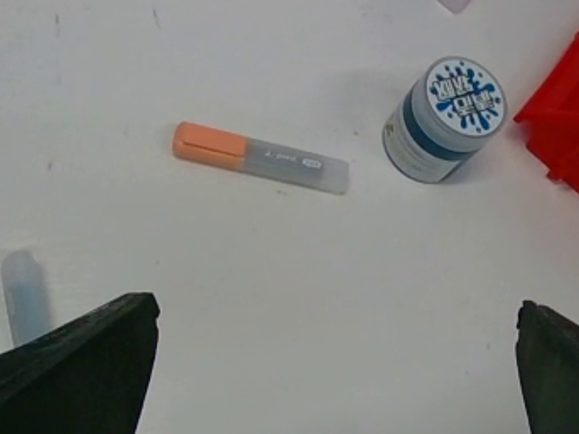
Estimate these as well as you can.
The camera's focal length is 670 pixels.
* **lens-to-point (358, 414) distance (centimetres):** 40.5
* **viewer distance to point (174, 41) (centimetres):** 47.3
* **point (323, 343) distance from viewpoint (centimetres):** 41.7
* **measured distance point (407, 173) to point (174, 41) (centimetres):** 18.7
